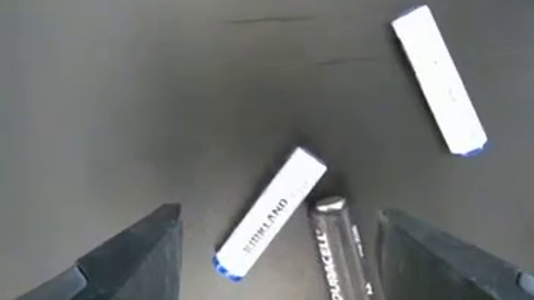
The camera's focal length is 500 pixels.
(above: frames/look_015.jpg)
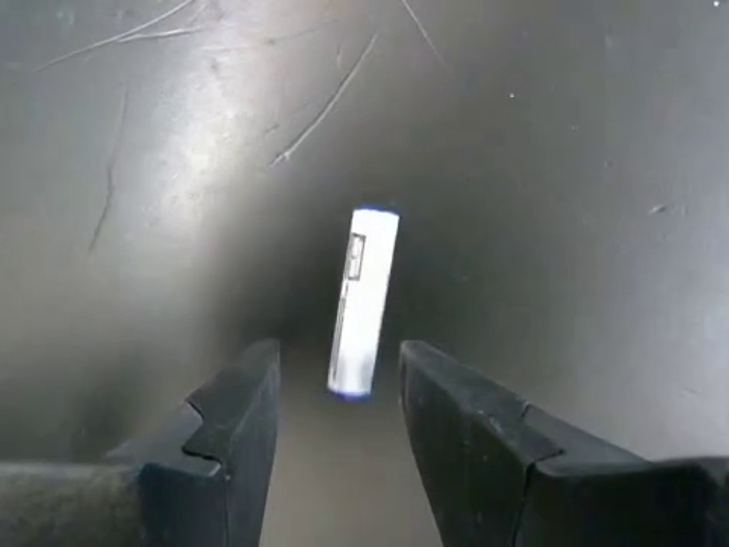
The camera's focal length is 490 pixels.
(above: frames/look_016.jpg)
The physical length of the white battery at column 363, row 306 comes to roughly 2 in.
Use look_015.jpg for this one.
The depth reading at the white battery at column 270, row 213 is 6 in.
